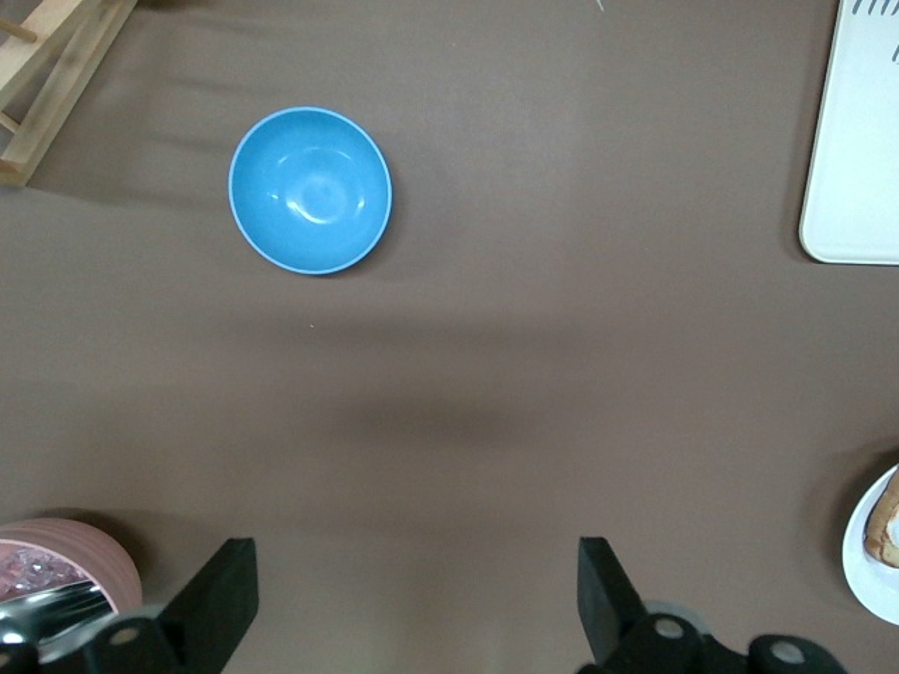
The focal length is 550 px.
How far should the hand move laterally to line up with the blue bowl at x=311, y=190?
left: 4.7 inches

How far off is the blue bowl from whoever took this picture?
19.4 inches

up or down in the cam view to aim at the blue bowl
up

